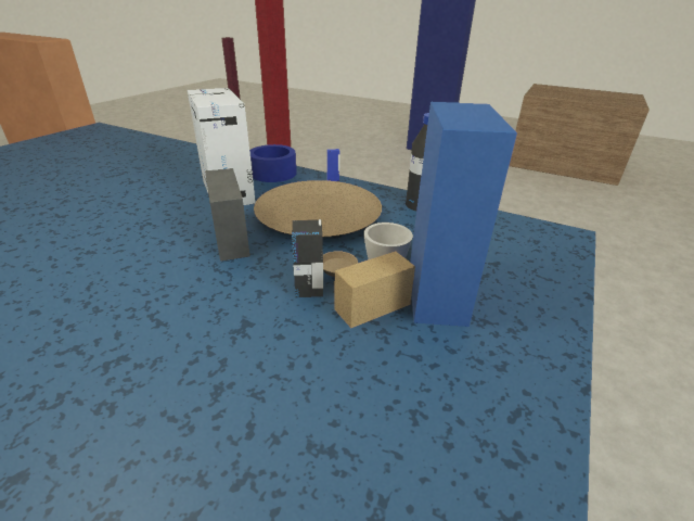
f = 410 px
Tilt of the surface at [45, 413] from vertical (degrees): 90
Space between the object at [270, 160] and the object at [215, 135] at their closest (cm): 2.3
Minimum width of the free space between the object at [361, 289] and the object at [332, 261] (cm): 5.0
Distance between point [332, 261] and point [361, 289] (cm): 15.0
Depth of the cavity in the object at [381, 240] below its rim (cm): 4.3
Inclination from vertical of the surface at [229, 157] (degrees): 0
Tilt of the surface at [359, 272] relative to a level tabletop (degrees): 0
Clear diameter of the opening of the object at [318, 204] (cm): 22.3
